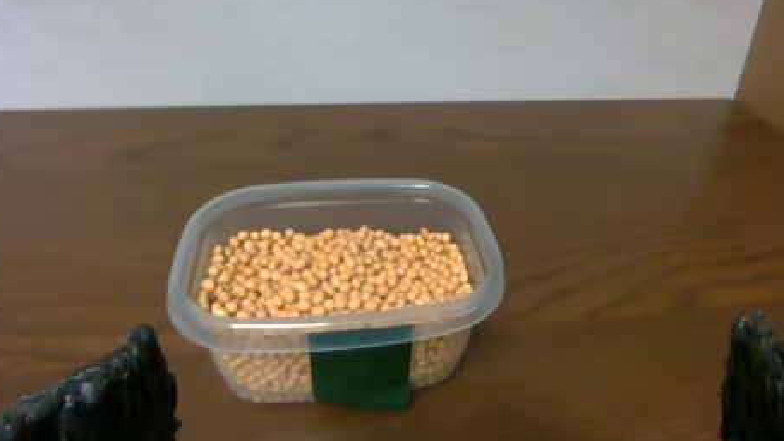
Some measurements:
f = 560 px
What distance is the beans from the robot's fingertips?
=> 19 cm.
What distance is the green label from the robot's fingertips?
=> 17 cm.
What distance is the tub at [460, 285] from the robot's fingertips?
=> 18 cm.
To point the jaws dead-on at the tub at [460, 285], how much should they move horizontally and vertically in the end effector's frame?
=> 1 cm right, 9 cm down.
